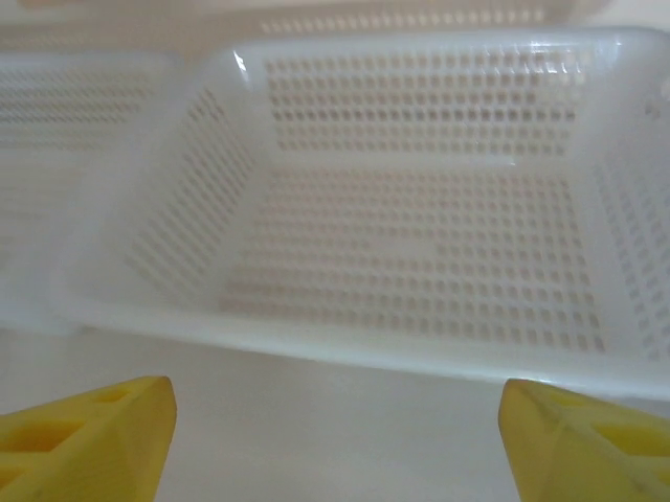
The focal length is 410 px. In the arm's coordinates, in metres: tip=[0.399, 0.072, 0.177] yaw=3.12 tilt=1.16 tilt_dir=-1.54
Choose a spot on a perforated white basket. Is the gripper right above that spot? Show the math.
Perforated white basket: pixel (433, 203)
Going straight down, the gripper lands: below the picture
Error right in the picture ~ 0.060 m
Error up in the picture ~ 0.210 m
Picture right, in the arm's axes = (cos(yaw), sin(yaw)) = (cos(3.12), sin(3.12)) = (-1.000, 0.022)
Picture up, in the arm's axes = (-sin(yaw), cos(yaw)) = (-0.022, -1.000)
Move = error right * picture right + error up * picture up = 0.060 * (-1.000, 0.022) + 0.210 * (-0.022, -1.000) = (-0.065, -0.209) m
New position = tip + move = (0.399, 0.072) + (-0.065, -0.209) = (0.334, -0.137) m
Length of the move = sqrt((-0.065)**2 + (-0.209)**2) = 0.219 m
Lined up (within 0.02 m)? 0.219 >= 0.02, so no
